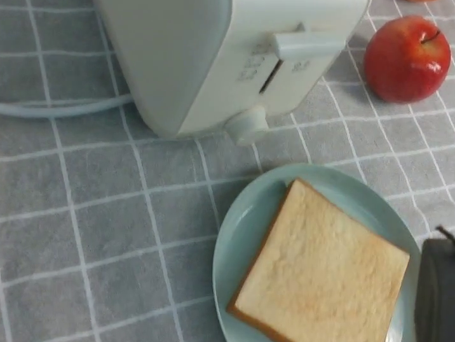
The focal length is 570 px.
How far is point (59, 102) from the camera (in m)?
0.408
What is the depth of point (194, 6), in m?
0.322
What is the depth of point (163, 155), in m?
0.422
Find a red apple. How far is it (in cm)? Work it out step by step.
Location: (408, 54)
Endpoints: (364, 69), (450, 50)
Span in pixels = √((450 - 364)² + (69 - 50)²) = 88 px
Physical span ≈ 8.1 cm
Distance = focal length × physical span / span in pixels = 570 × 8.1 / 88 = 52.5 cm
